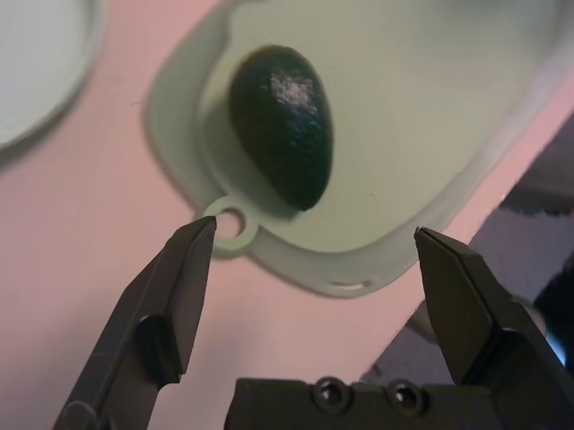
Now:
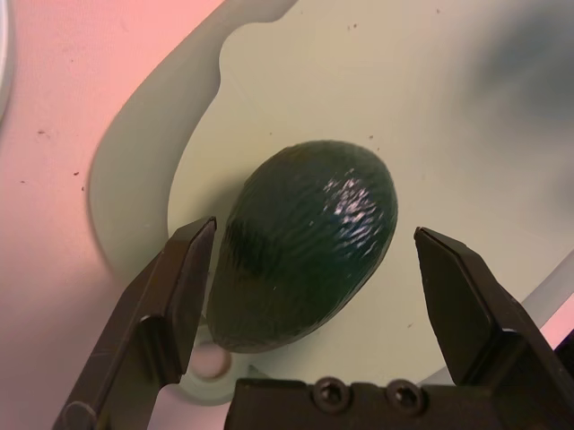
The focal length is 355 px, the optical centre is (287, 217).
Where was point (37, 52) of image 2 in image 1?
[105, 26]
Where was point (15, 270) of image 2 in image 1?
[90, 173]
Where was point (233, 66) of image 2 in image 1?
[236, 26]
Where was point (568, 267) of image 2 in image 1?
[489, 146]
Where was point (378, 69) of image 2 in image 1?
[335, 21]
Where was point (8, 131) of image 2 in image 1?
[87, 77]
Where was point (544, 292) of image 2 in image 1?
[474, 165]
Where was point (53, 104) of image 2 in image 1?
[116, 59]
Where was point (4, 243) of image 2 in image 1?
[83, 155]
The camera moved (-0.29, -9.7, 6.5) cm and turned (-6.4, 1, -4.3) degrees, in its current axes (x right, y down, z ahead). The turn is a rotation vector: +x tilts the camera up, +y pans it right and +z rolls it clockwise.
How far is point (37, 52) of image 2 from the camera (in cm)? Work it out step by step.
Same point in image 1: (105, 26)
Lens distortion: small
Corrected for the turn = (105, 26) rotated by (6.4, -1, 4.3) degrees = (101, -46)
Parallax in y = -46 − 52 = -98 px
Pixels from centre = -46 − 217 = -263 px
Depth = (focal length × move down − pixels from centre × move ahead) / parallax = (355 × (-9.7) − (-263) × 6.5) / (-98) = (-3443.5 − (-1709.5)) / (-98) = -1734 / (-98) = 17.7 cm
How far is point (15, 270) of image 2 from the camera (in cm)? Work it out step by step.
Same point in image 1: (90, 173)
Lens distortion: small
Corrected for the turn = (90, 173) rotated by (6.4, -1, 4.3) degrees = (83, 116)
Parallax in y = 116 − 270 = -154 px
Pixels from centre = 116 − 217 = -101 px
Depth = (focal length × move down − pixels from centre × move ahead) / parallax = (355 × (-9.7) − (-101) × 6.5) / (-154) = (-3443.5 − (-656.5)) / (-154) = -2787 / (-154) = 18.1 cm
